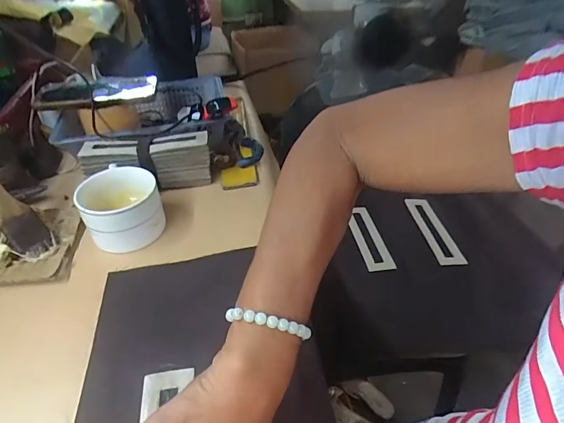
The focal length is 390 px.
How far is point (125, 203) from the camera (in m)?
0.416
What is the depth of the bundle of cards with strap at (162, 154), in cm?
51.0
